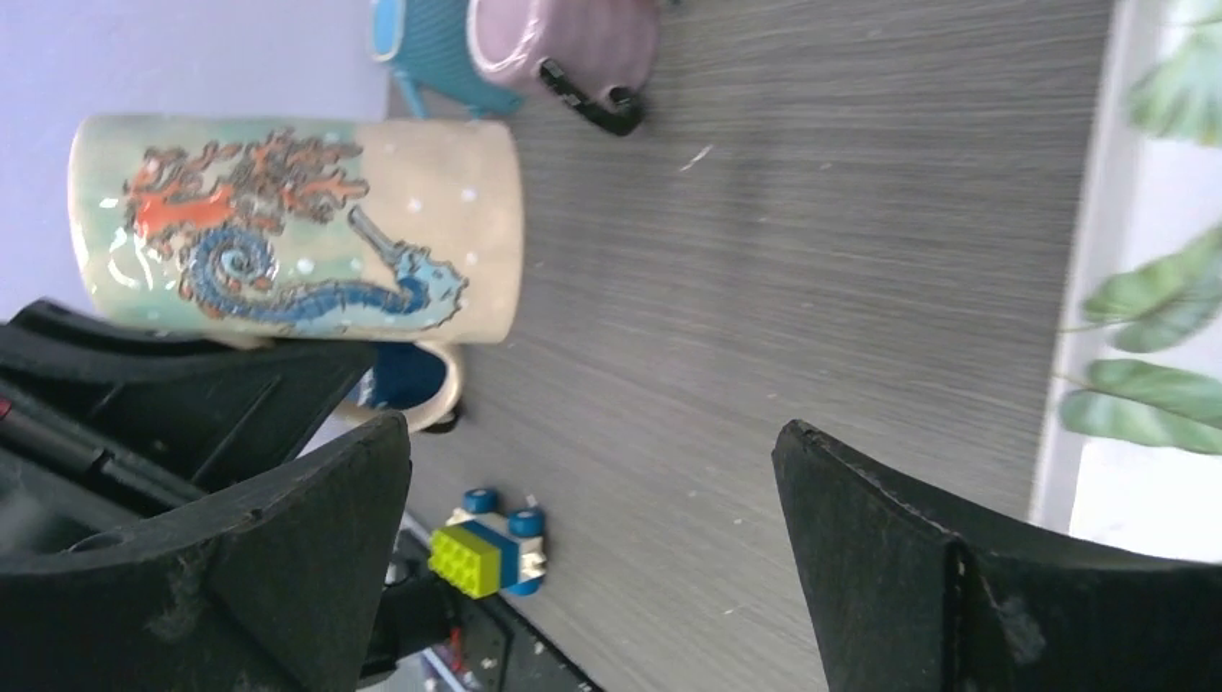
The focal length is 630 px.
The breadth of the cream mug at [324, 229] is about 7 cm.
In camera coordinates, the cream mug at [324, 229] has a depth of 21 cm.
